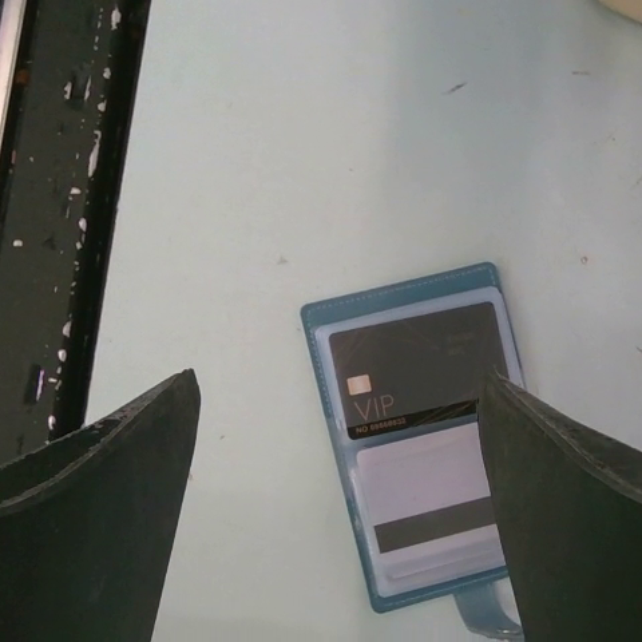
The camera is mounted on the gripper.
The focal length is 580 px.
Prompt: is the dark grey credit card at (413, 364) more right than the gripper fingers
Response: yes

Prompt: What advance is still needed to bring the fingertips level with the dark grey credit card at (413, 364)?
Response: Roughly 8.3 centimeters.

